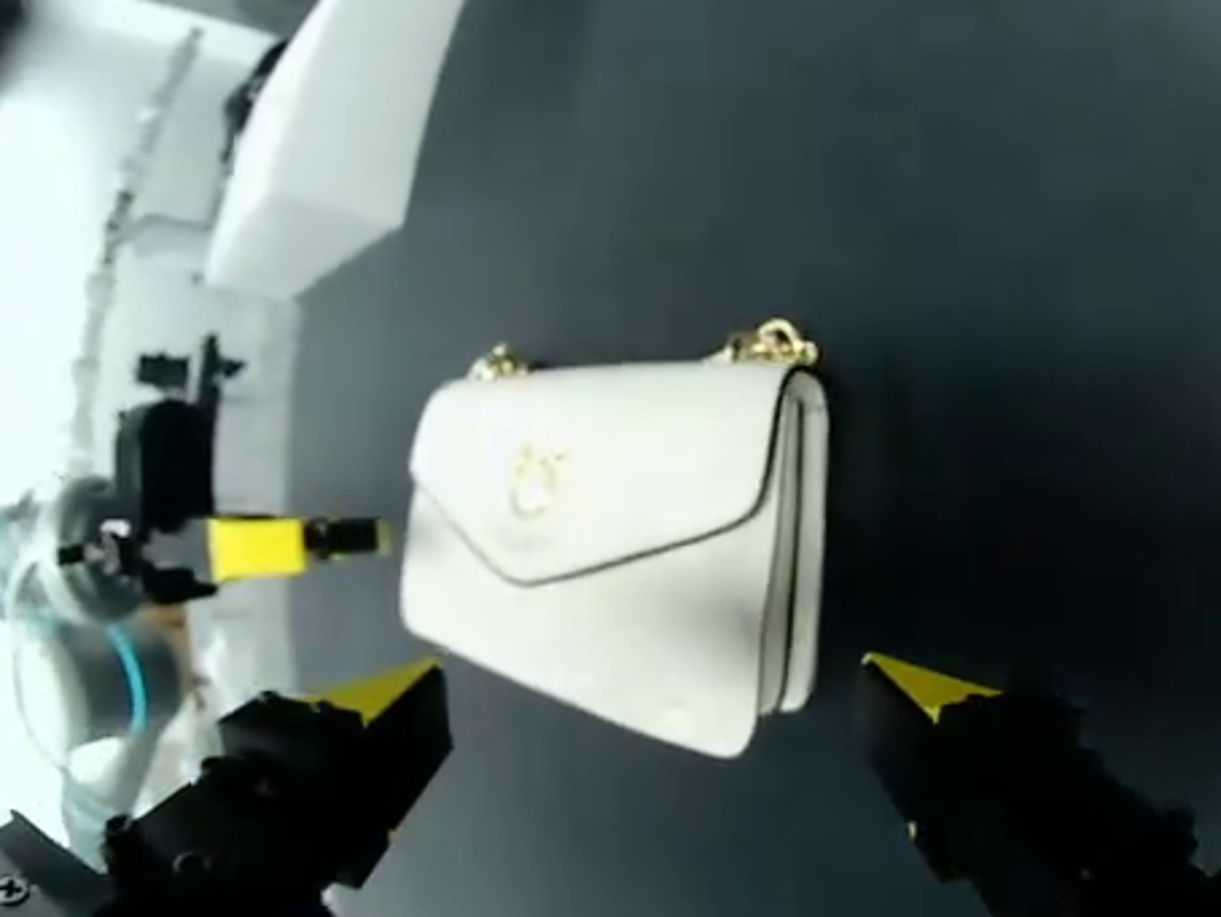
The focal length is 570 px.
How broad is the bag? In inches, please.

5.2 in.

